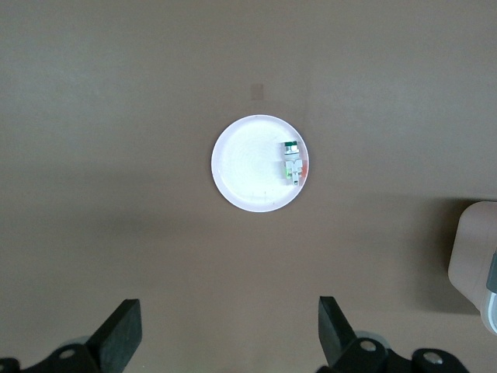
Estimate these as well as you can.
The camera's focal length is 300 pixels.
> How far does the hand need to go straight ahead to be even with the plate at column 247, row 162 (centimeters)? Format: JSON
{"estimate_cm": 42.7}
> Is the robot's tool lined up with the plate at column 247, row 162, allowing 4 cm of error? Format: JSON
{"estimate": false}
